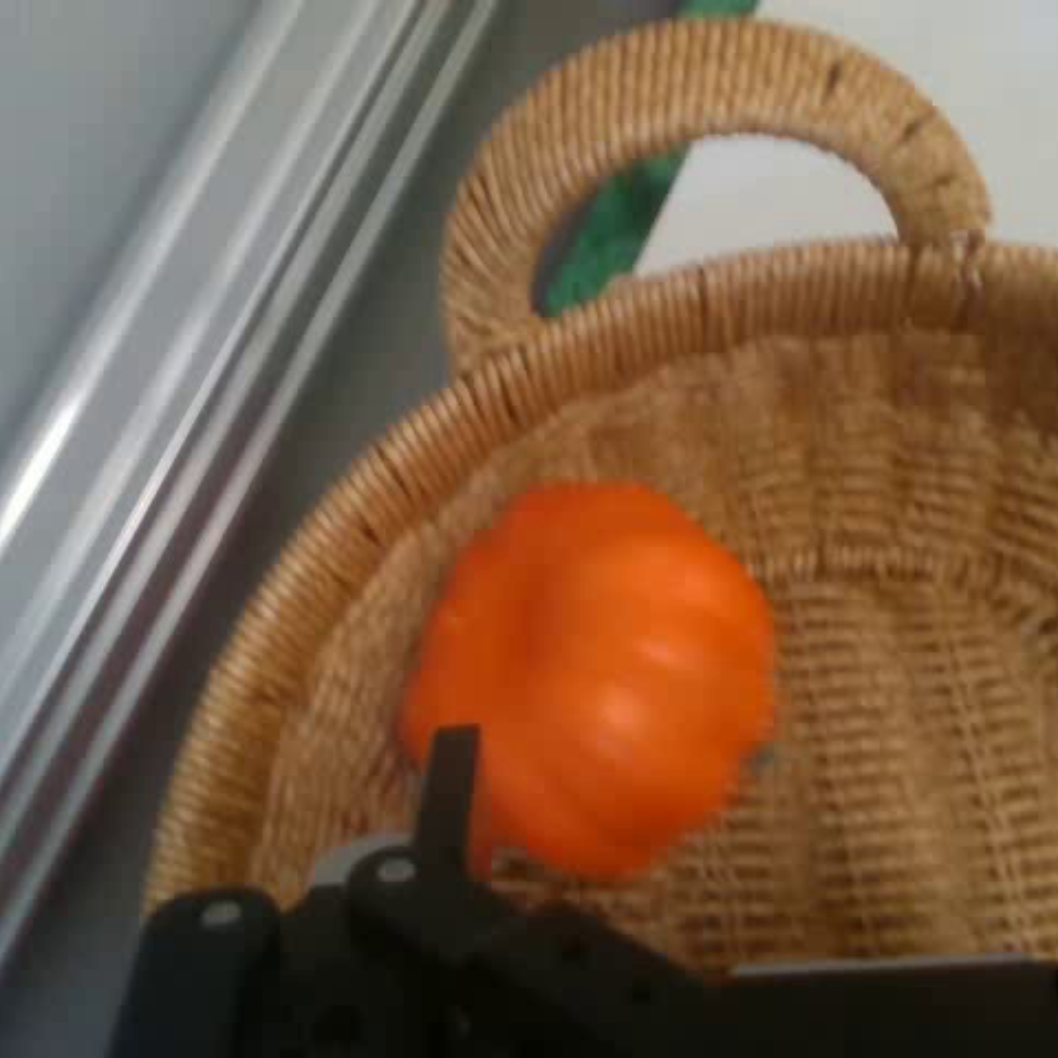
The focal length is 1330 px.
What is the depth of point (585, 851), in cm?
27.8
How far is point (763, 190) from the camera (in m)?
0.38
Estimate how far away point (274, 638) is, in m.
0.30
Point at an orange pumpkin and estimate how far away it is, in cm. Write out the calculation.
Pixel: (596, 673)
Endpoints: (459, 556), (707, 819)
Size in pixels = √((707 - 459)² + (819 - 556)²) = 361 px
Physical size ≈ 8.0 cm
Depth = focal length × physical size / size in pixels = 1330 × 8.0 / 361 = 29.5 cm
